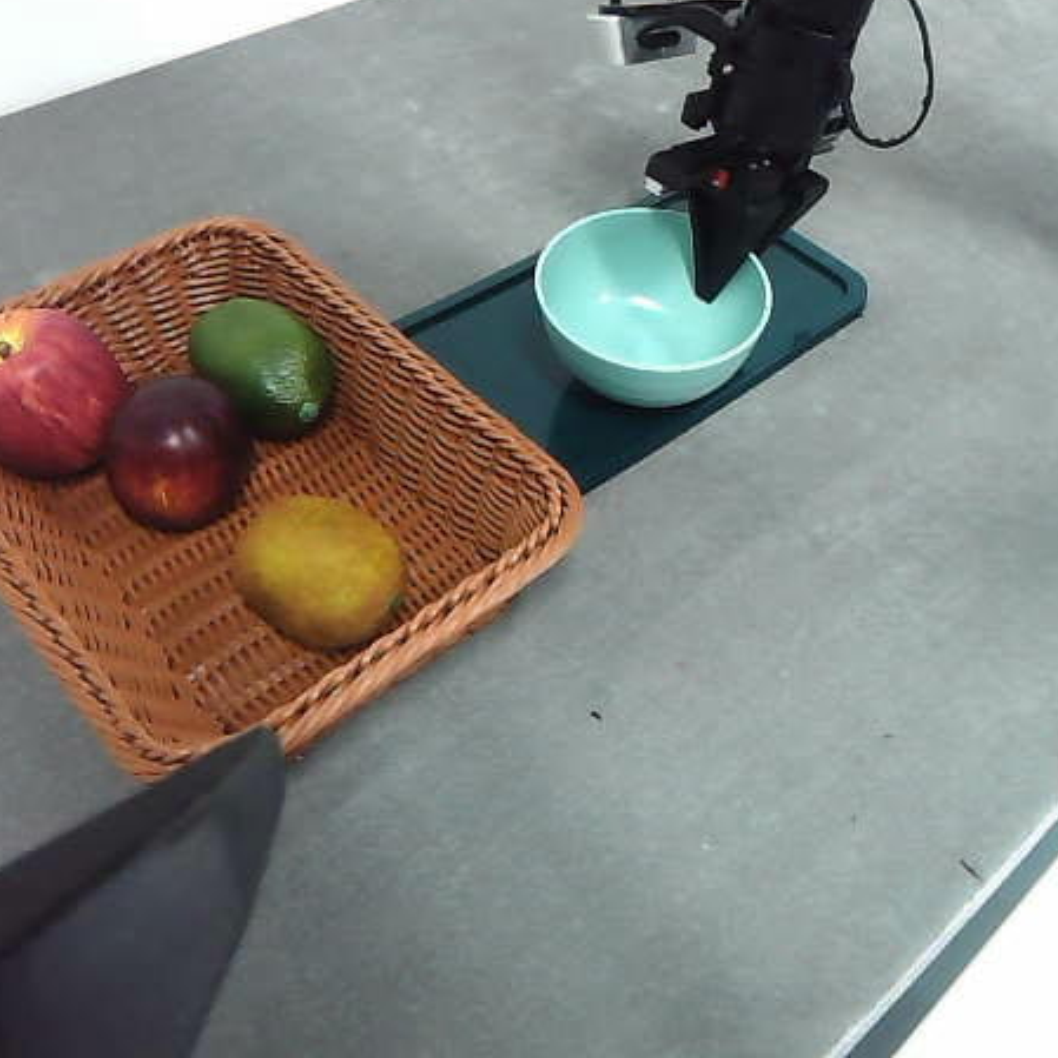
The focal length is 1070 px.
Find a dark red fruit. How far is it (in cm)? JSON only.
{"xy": [175, 448], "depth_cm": 45.7}
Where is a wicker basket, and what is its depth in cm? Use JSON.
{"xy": [463, 458], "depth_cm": 47.9}
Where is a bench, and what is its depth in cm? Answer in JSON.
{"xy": [898, 540], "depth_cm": 51.0}
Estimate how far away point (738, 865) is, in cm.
40.5
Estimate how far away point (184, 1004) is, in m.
0.103
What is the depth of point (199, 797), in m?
0.104
